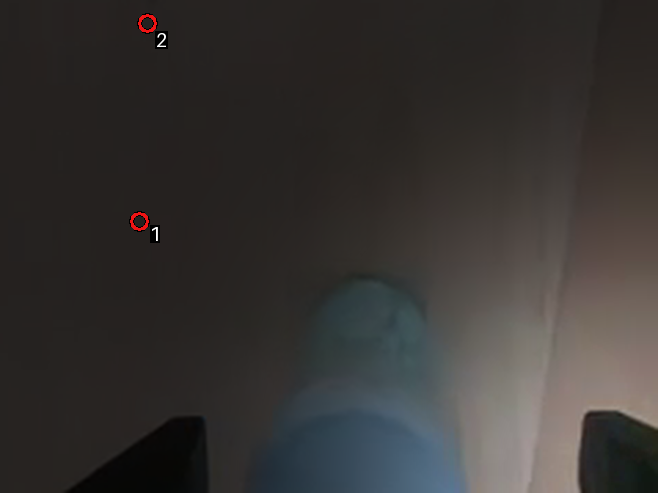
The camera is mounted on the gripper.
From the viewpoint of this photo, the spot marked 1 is 16.2 cm away.
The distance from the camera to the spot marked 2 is 15.4 cm.
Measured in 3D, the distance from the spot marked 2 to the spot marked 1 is 3.4 cm.
